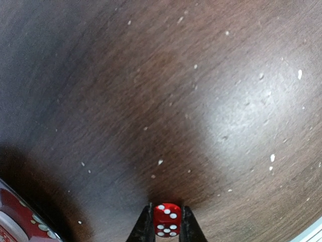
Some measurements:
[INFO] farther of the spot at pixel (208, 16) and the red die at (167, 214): The red die at (167, 214)
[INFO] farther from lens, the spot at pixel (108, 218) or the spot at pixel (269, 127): The spot at pixel (108, 218)
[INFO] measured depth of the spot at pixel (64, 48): 7.0 centimeters
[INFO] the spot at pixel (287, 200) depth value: 9.6 centimeters
